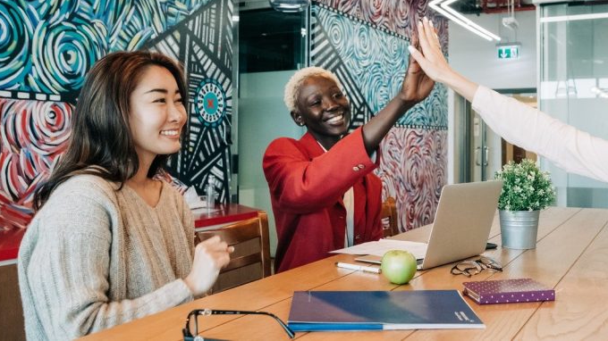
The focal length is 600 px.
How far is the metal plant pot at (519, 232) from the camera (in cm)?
214.3
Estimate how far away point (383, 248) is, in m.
2.096
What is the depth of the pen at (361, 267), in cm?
176.4
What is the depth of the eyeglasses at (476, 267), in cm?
176.4
